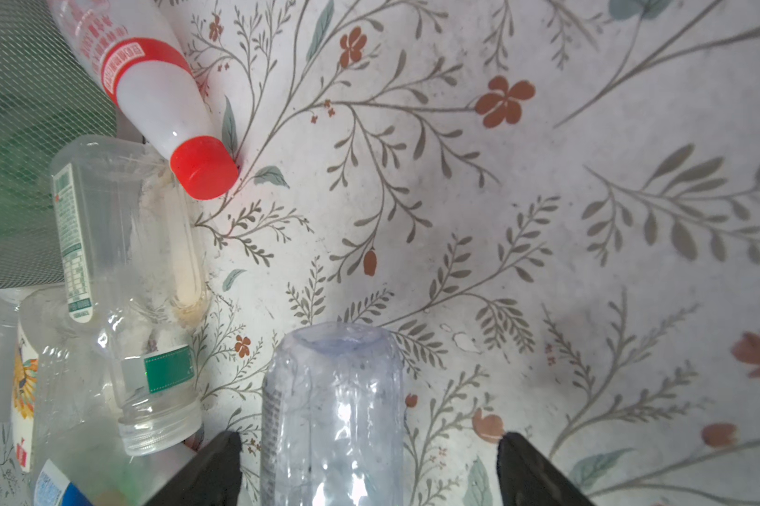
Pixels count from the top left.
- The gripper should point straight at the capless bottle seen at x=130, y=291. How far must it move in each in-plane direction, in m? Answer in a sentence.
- The end effector points straight at the capless bottle seen at x=130, y=291 after shifting 0.127m left and 0.004m up.
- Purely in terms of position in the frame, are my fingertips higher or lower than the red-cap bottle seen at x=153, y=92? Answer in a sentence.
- In the frame, the fingertips appear lower than the red-cap bottle seen at x=153, y=92.
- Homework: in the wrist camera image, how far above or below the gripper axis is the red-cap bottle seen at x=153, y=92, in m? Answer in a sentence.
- Looking through the wrist camera, the vertical separation between the gripper's forward line and the red-cap bottle seen at x=153, y=92 is 0.093m up.
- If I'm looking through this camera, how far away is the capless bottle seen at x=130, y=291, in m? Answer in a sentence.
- The photo places the capless bottle seen at x=130, y=291 at a depth of 0.167m.
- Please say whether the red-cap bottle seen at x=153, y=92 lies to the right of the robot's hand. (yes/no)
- no
